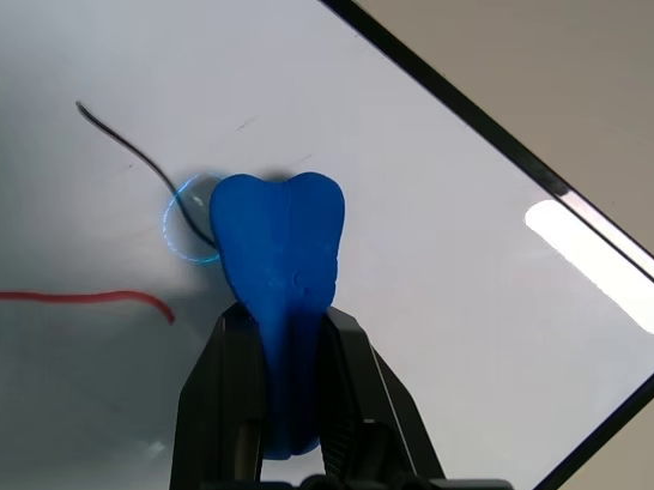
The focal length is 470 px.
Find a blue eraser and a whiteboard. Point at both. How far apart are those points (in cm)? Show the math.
Blue eraser: at (276, 228), depth ~ 11.6 cm
Whiteboard: at (38, 407), depth ~ 15.5 cm
Difference across the image ~ 9.6 cm
Depth difference = 15.5 - 11.6 = 3.9 cm
Distance = sqrt(difference across the image**2 + depth difference**2) = sqrt(9.6**2 + 3.9**2) = 10.4 cm
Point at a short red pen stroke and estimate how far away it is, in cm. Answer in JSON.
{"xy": [123, 294], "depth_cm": 15.1}
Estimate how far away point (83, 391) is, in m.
0.155
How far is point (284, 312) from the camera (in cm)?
11.2
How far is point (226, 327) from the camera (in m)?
0.105
